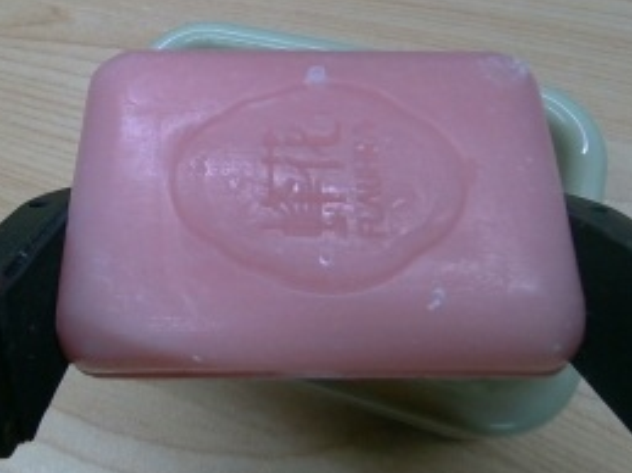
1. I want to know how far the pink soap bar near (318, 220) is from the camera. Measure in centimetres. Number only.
7.1
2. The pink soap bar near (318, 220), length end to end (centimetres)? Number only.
6.9
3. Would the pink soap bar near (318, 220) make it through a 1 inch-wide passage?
No
